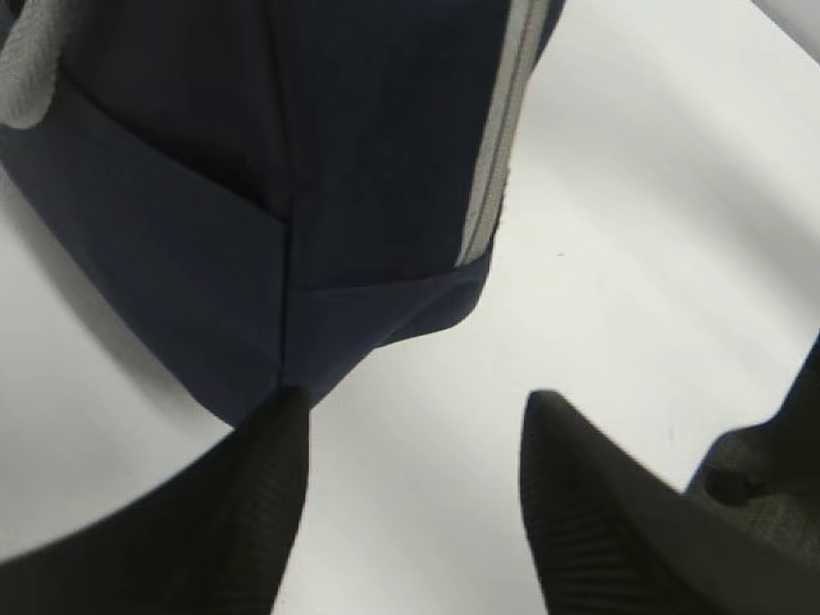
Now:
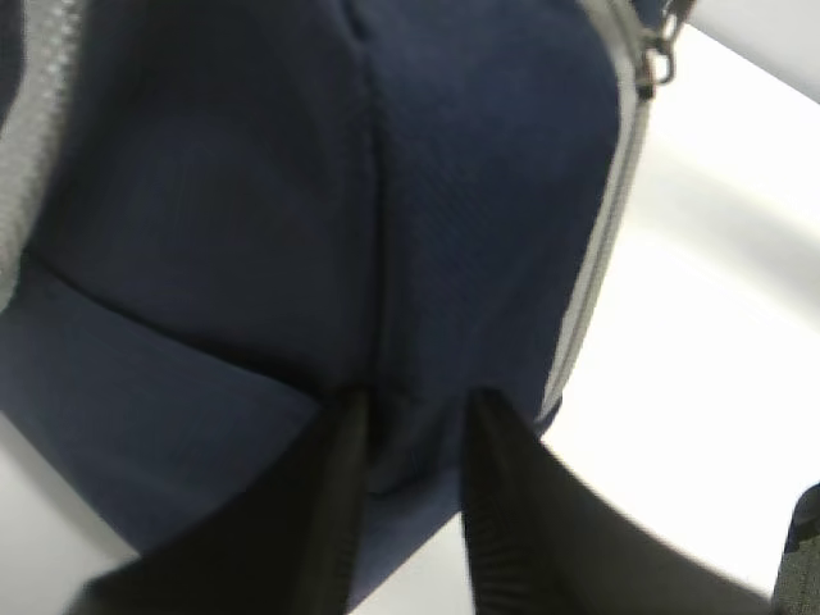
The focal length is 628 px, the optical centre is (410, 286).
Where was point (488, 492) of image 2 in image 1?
on the gripper
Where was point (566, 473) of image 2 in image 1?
on the gripper
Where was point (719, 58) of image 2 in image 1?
[764, 32]
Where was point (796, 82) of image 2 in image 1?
out of view
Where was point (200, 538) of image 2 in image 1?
on the gripper
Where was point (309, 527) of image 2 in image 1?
on the gripper
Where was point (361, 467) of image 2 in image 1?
on the gripper
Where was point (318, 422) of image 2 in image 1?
on the gripper
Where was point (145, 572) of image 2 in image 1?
on the gripper
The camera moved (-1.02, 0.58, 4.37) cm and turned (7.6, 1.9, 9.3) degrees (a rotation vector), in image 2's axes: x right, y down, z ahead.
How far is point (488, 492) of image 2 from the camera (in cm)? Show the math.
Same point in image 1: it moves with the camera, so can't triangulate
Depth: about 9.6 cm
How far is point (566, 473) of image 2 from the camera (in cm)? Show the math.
Same point in image 1: it moves with the camera, so can't triangulate
Depth: about 8.8 cm
